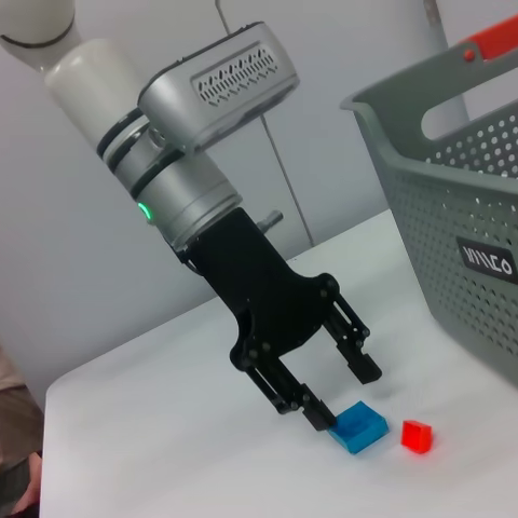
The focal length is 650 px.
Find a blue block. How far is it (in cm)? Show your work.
Location: (360, 426)
Opposite edges: (338, 440), (378, 414)
Size in the image = sqrt((378 - 338)^2 + (440 - 414)^2) = 48 px
True size: about 3.3 cm
Distance = focal length * true size / size in the image = 650 * 3.3 / 48 = 44.7 cm
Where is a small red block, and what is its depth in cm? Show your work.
Location: (418, 434)
Opposite edges: (403, 435), (432, 439)
Size in the image = sqrt((432 - 403)^2 + (439 - 435)^2) = 29 px
True size: about 1.8 cm
Distance = focal length * true size / size in the image = 650 * 1.8 / 29 = 40.3 cm
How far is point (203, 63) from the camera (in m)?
0.370
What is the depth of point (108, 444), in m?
0.587
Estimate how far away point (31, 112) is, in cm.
72.2
